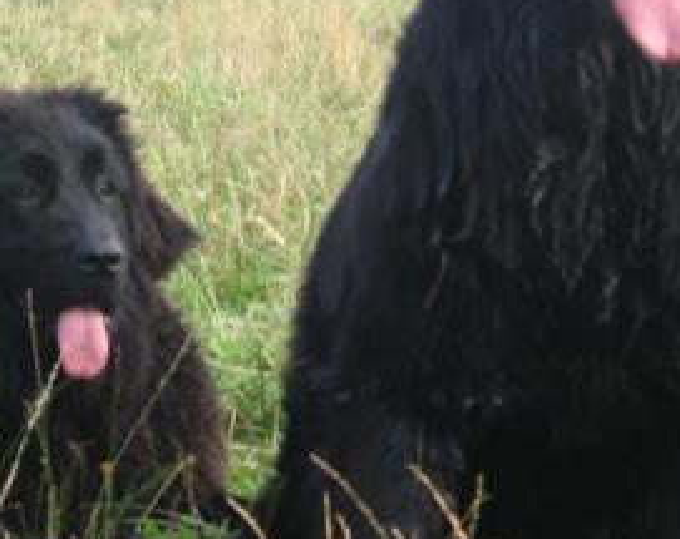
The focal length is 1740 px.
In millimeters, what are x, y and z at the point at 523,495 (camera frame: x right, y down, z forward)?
(326, 403, 3169)

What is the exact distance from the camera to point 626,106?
9.96ft

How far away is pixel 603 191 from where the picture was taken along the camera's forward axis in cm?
303

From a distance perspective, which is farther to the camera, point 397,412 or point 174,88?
point 174,88

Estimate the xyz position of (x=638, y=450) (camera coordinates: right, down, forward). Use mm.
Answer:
(510, 308, 3044)

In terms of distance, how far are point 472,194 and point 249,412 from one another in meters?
2.41

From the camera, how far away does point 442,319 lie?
2.97 metres

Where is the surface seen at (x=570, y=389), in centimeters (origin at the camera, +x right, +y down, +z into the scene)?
(39, 20, 297)

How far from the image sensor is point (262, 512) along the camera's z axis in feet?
11.8

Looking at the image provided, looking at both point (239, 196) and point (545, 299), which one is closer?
point (545, 299)

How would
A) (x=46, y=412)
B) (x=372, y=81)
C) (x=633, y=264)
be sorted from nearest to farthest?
1. (x=633, y=264)
2. (x=46, y=412)
3. (x=372, y=81)

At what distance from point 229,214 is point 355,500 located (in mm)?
3445

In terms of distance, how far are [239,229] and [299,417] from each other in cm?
299

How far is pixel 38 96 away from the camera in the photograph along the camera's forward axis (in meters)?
4.65

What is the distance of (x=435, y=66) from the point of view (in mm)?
3049

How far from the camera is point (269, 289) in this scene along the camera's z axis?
605 centimetres

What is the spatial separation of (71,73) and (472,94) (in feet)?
20.5

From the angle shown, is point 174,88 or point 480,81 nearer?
point 480,81

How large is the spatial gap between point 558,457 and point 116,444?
1782mm

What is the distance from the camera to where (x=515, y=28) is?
303 cm

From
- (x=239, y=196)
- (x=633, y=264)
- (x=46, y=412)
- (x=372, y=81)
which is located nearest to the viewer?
(x=633, y=264)

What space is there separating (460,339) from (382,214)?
0.26 metres

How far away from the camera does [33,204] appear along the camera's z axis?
4.42m
